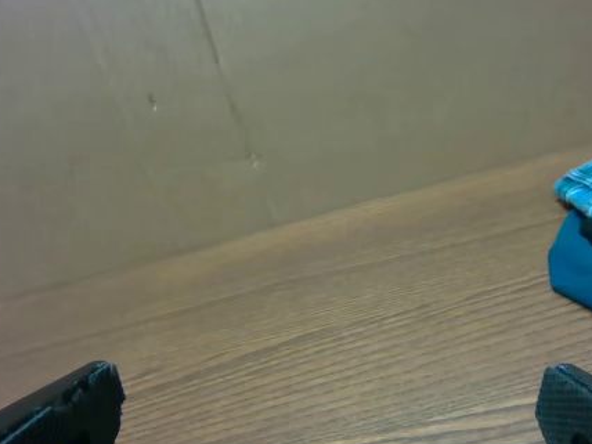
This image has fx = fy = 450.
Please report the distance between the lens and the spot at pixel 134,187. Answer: approx. 64.2 centimeters
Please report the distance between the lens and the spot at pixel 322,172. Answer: approx. 61.8 centimeters
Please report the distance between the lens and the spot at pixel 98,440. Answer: approx. 9.0 centimeters
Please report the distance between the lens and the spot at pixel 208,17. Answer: approx. 54.5 centimeters
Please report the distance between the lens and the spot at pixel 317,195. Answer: approx. 63.3 centimeters
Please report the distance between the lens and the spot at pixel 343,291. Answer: approx. 45.5 centimeters
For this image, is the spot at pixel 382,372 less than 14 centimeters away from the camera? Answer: no
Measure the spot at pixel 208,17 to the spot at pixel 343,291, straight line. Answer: approx. 36.2 centimeters
